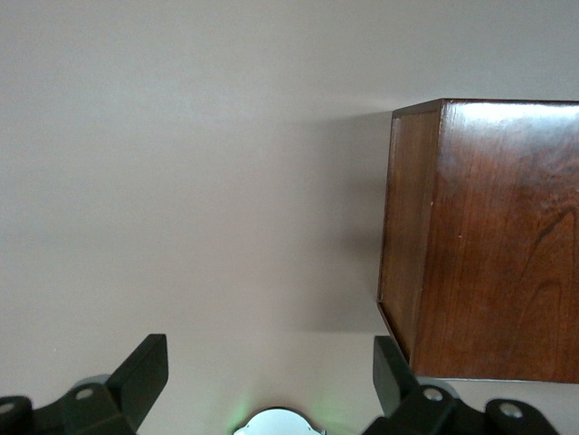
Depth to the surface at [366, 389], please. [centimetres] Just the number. 70.5
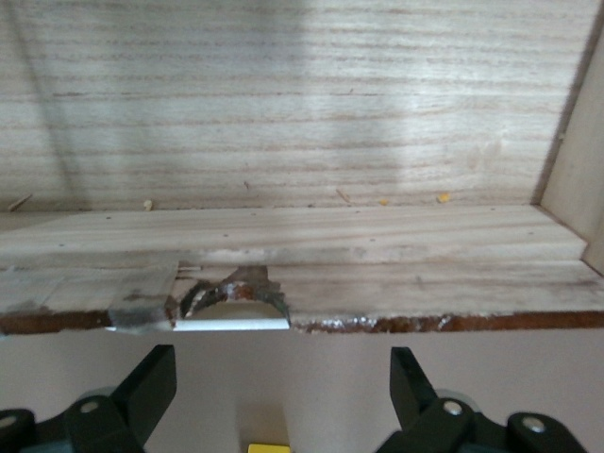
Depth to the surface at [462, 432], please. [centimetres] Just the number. 9.5
